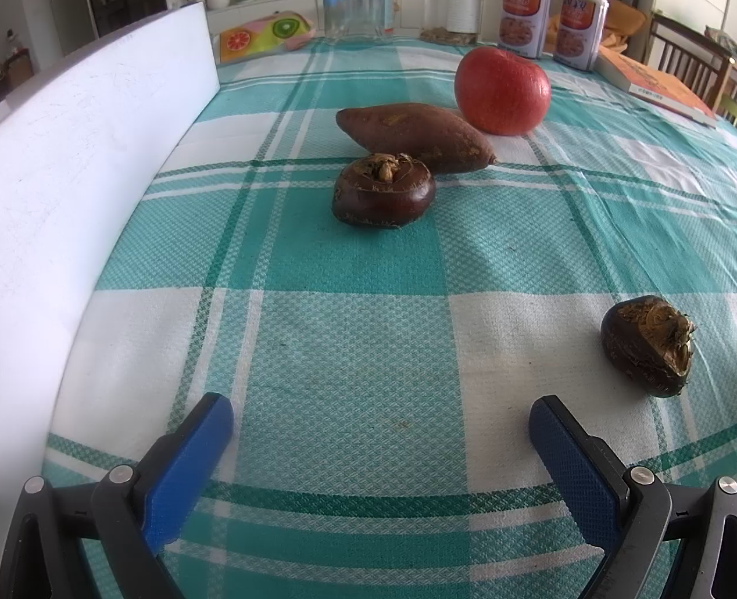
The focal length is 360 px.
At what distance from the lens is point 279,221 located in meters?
0.17

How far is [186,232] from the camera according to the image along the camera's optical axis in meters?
0.17

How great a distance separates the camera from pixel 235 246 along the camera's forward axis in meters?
0.16

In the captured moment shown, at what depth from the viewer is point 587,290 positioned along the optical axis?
0.14 m

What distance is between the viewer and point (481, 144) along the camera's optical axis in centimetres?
15.9

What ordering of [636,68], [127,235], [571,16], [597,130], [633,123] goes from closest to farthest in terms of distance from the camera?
[127,235] → [597,130] → [633,123] → [571,16] → [636,68]

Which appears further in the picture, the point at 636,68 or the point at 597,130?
the point at 636,68

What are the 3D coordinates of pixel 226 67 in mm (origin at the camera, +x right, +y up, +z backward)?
(-172, 276, -340)

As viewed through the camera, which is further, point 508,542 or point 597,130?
point 597,130

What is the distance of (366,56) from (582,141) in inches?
9.78

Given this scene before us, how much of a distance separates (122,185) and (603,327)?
25.1 cm

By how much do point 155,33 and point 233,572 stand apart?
0.29 m

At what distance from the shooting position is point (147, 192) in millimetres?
191

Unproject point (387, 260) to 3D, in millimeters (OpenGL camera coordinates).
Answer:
(8, 16, -149)

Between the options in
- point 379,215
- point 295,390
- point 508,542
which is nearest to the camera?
point 508,542

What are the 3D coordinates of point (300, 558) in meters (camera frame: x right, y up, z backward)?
(-0.020, -0.076, -0.084)

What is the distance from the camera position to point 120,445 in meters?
0.10

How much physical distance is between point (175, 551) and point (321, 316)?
0.333 ft

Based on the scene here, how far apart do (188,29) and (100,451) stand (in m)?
0.30

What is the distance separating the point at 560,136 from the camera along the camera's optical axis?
22.1 cm

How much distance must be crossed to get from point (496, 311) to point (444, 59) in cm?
32.9

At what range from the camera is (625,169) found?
0.649 ft

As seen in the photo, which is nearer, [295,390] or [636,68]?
[295,390]
